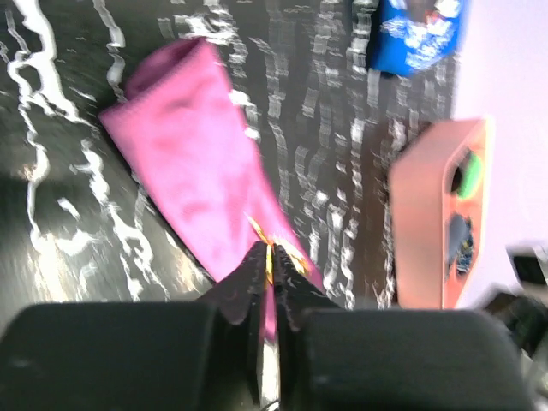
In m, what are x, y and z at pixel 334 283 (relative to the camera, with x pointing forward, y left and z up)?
(0.425, -0.075, -0.096)

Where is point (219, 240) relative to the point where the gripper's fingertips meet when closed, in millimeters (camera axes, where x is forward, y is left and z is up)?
(98, 39, -4)

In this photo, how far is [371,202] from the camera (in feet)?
1.526

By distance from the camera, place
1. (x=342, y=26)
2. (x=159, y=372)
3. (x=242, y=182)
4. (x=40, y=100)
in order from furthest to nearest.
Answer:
(x=342, y=26) → (x=242, y=182) → (x=40, y=100) → (x=159, y=372)

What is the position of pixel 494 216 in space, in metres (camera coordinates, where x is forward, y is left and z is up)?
(0.688, -0.456, -0.016)

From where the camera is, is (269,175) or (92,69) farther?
(269,175)

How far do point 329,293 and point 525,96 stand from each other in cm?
73.0

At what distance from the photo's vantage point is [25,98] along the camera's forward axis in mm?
164

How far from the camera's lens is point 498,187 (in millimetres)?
671

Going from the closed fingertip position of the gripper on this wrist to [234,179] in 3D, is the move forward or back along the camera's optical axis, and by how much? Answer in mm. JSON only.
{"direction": "forward", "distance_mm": 93}

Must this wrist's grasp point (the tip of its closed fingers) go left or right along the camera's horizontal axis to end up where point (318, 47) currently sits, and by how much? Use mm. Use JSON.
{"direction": "right", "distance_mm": 44}

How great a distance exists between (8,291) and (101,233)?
0.053 meters

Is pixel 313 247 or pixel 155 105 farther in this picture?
pixel 313 247

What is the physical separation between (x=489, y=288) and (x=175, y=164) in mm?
765

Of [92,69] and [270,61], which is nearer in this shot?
[92,69]

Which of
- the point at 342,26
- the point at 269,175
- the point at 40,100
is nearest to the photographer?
the point at 40,100

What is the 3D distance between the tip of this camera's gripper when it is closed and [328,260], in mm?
268

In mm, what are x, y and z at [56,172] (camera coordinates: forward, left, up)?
(179, 119, 20)

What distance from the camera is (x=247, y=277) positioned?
0.337 ft

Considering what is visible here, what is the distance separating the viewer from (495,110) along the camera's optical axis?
0.649m

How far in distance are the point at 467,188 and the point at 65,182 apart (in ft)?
1.848

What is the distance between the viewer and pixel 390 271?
56.1 cm

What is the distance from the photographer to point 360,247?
1.524ft

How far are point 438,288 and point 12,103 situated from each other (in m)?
0.547

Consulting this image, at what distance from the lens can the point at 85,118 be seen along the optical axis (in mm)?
185

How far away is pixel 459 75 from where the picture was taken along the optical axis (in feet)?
2.198

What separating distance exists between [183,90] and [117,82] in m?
0.038
